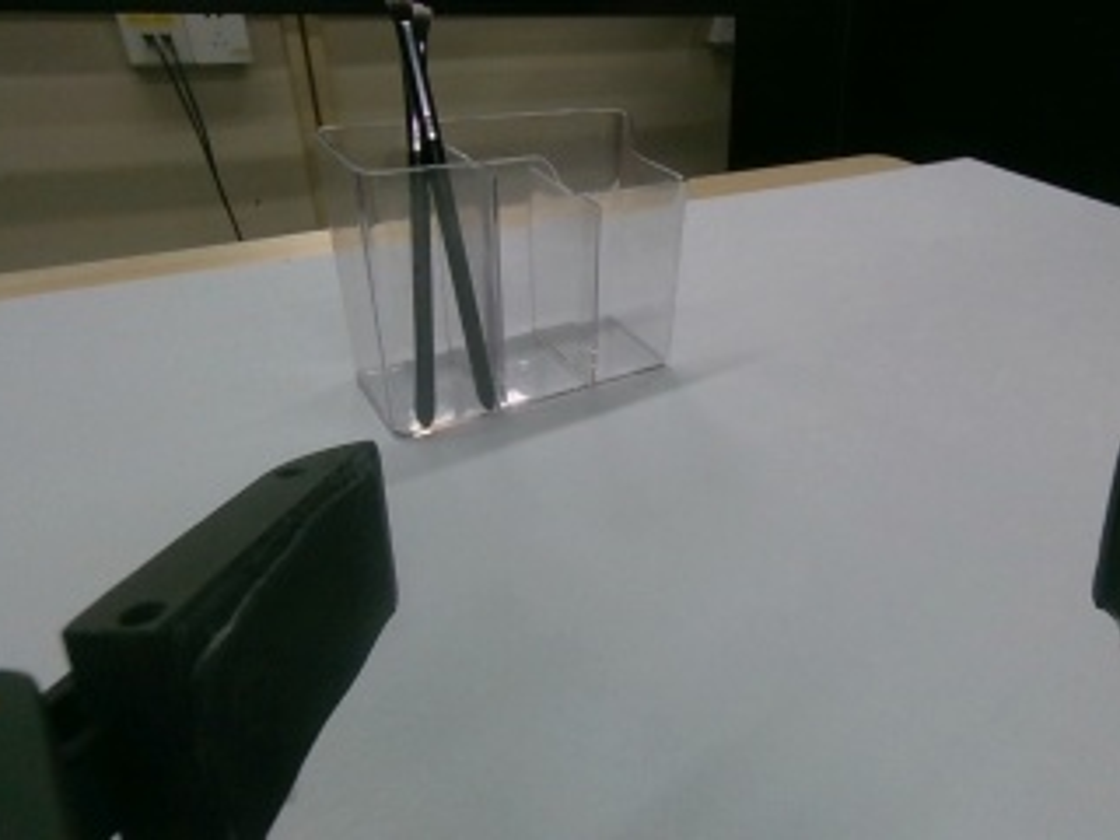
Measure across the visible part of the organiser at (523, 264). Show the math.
Physical size ≈ 11.6 cm
Edge pixels: (498, 117), (520, 403)
Apparent size = sqrt((520 - 498)^2 + (403 - 117)^2) = 287 px
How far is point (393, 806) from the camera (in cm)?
17.2
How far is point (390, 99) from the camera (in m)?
1.423
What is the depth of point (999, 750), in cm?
19.5
